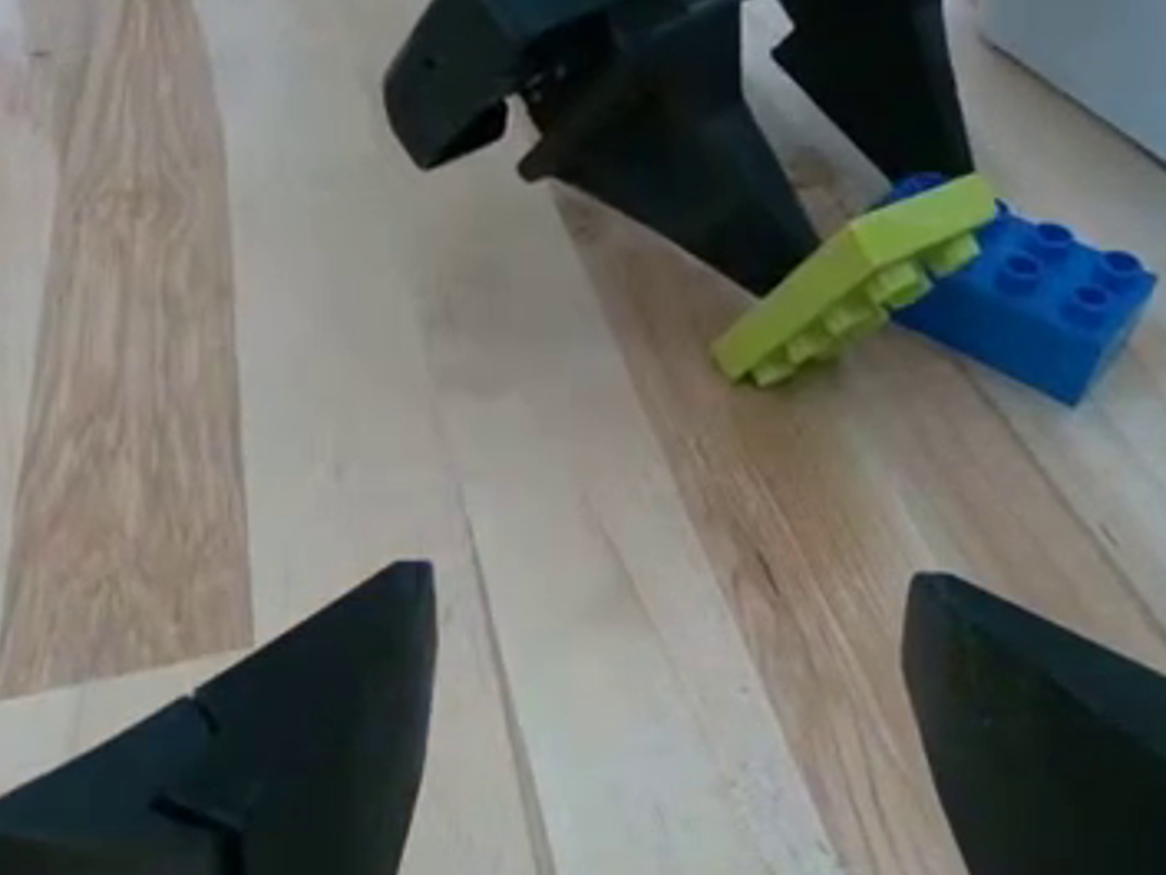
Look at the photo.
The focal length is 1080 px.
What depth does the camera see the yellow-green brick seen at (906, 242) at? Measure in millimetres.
Looks like 220 mm.
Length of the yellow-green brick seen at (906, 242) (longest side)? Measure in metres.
Roughly 0.068 m at its longest.
